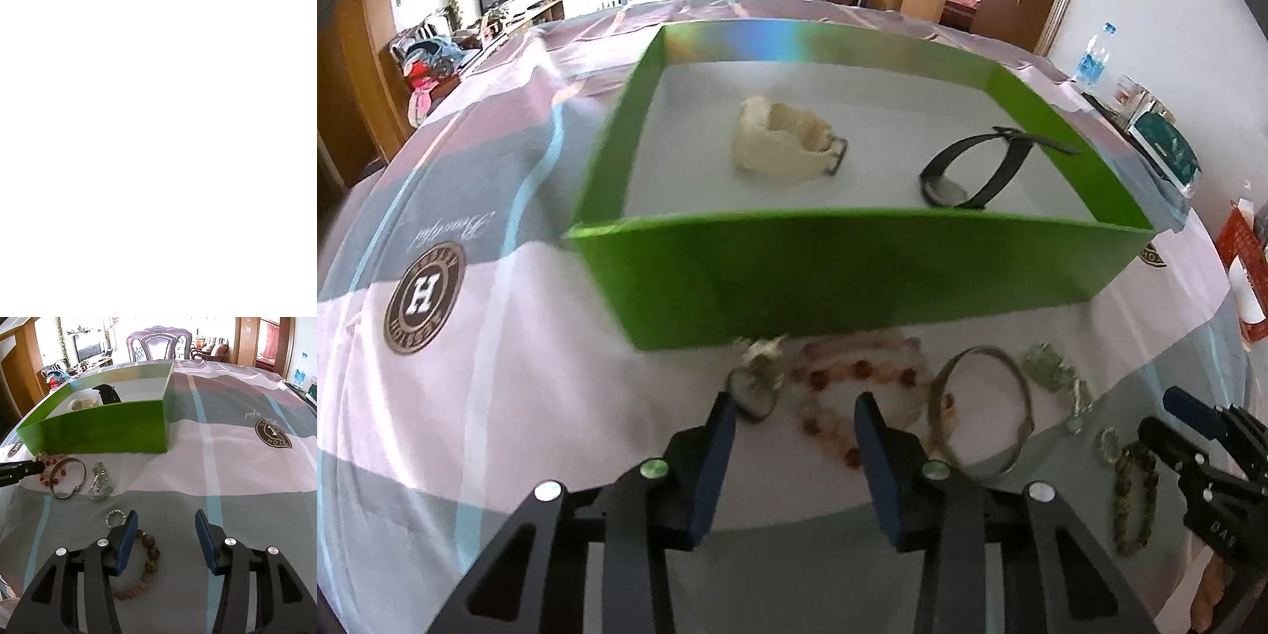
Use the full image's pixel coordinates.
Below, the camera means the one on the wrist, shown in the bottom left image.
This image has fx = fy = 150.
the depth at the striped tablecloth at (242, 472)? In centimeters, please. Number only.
16.1

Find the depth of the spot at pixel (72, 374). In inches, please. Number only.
92.4

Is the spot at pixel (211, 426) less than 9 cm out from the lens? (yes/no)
no

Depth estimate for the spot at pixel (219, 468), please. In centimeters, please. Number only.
16.8

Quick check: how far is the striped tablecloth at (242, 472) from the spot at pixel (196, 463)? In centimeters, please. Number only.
5.9

